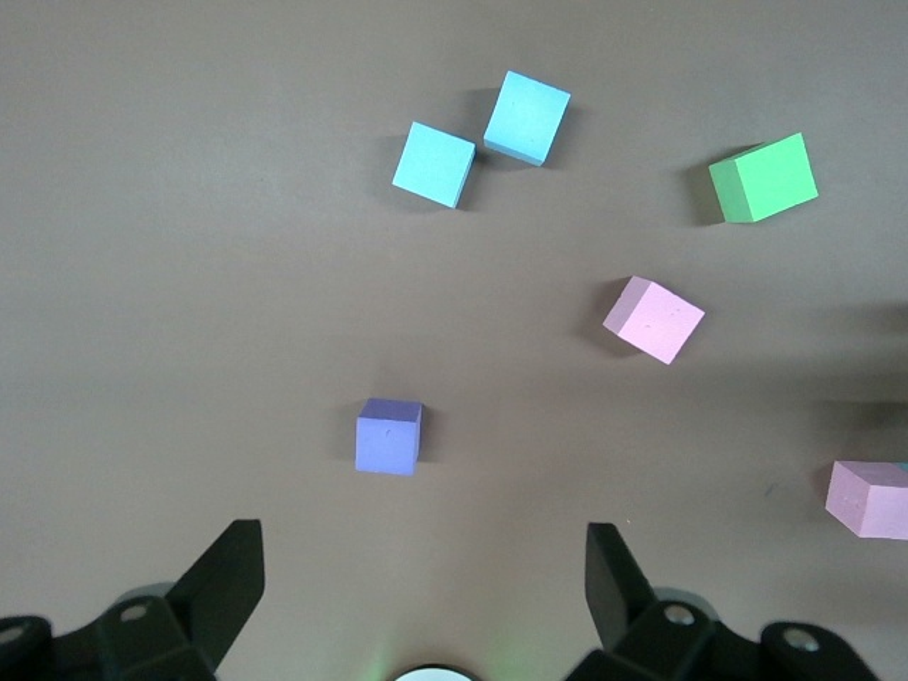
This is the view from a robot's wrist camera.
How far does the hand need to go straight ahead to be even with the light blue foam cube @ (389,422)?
The forward distance from the fingertips along the tool axis to the light blue foam cube @ (389,422) is 392 mm.
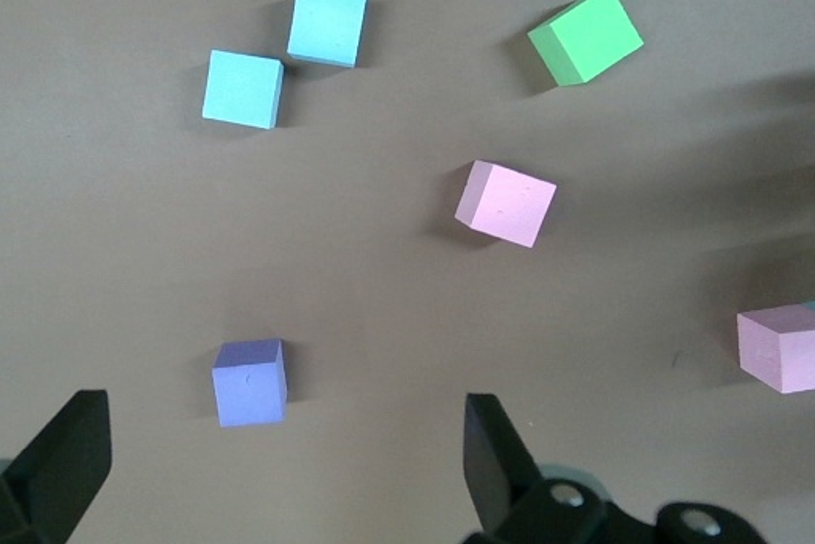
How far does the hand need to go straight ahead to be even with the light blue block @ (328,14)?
The forward distance from the fingertips along the tool axis to the light blue block @ (328,14) is 369 mm.
